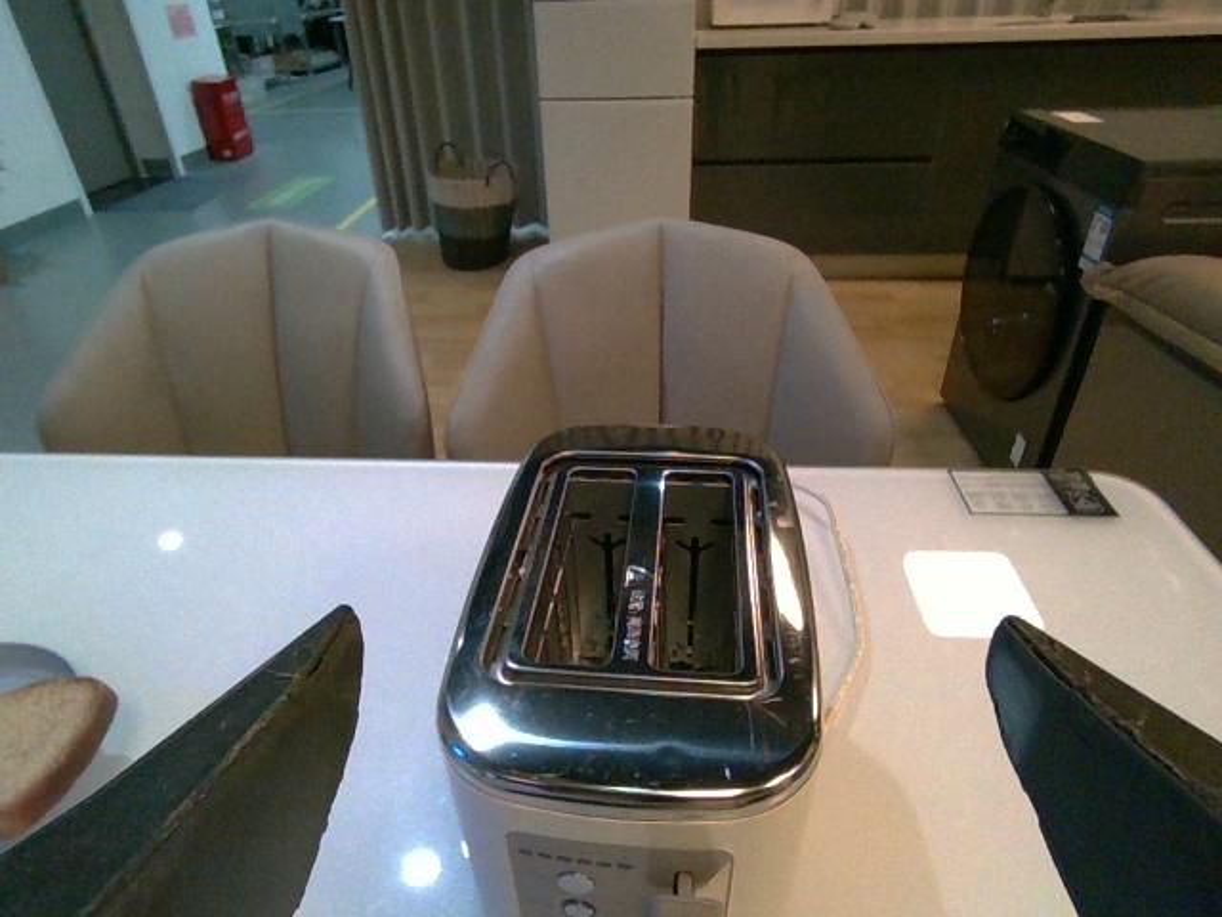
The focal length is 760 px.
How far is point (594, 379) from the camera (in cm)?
91.3
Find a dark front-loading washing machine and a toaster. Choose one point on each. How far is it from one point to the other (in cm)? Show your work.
Dark front-loading washing machine: pixel (1117, 186), depth ≈ 153.6 cm
Toaster: pixel (631, 726), depth ≈ 28.5 cm
Gap across the image ≈ 122.7 cm
Depth gap = 153.6 − 28.5 = 125.1 cm
Distance = √(gap across the image² + depth gap²) = √(122.7² + 125.1²) = 175.2 cm
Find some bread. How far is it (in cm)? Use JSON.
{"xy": [52, 721], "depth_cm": 41.5}
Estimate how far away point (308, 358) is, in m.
0.96
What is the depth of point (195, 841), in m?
0.07
